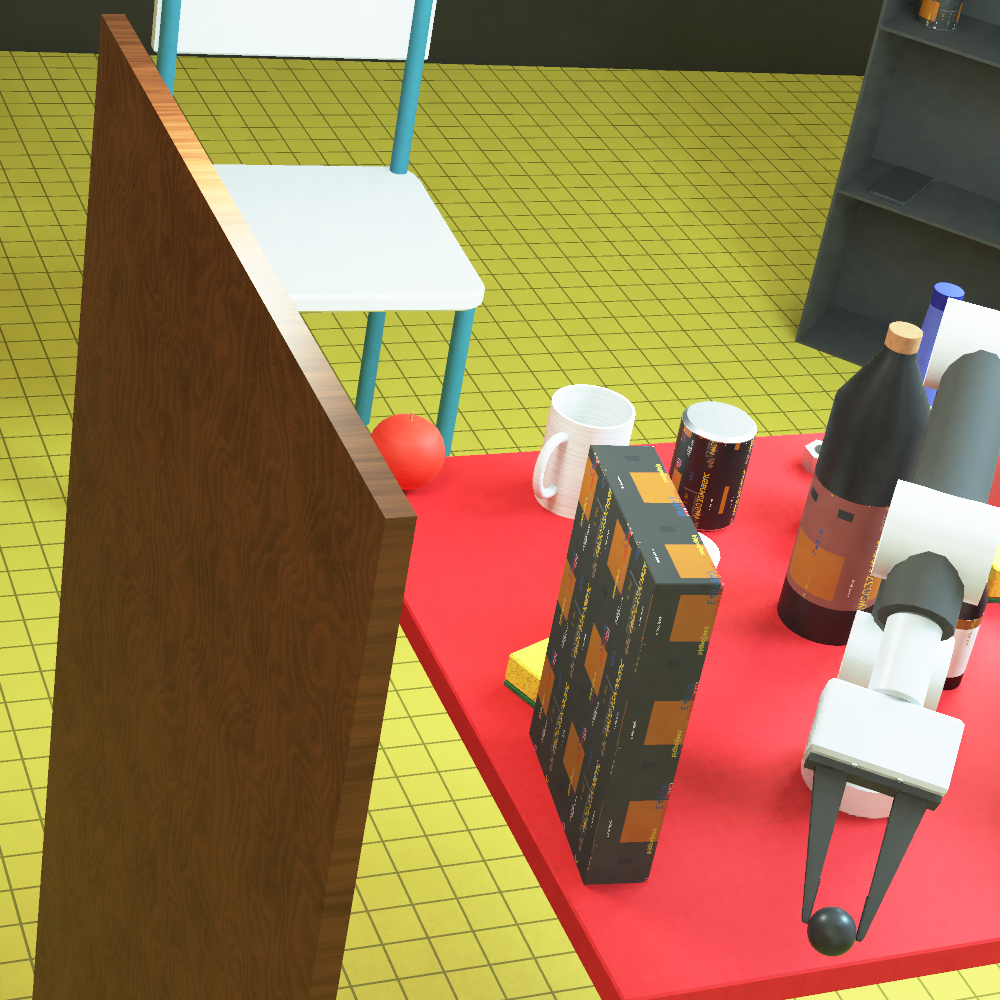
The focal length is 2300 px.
The distance between the lens and the bottle near (x=855, y=491) is 2.04 meters.
Of point (x=805, y=734) and the box near (x=623, y=662), the more distant from the viewpoint is point (x=805, y=734).
Between the bottle near (x=855, y=491) and the ball near (x=831, y=931), the distance is 0.55 meters.
Seen from the camera, of the ball near (x=831, y=931) and the can near (x=712, y=462) the further one is the can.
The distance between the lens and point (x=304, y=475) is 1.49 meters.
Point (x=19, y=341) sits 3.87 meters from the camera.
Of point (x=399, y=698) and point (x=932, y=361), the one with the larger depth is point (x=399, y=698).
The distance between the lens and point (x=12, y=682) is 3.11 meters.
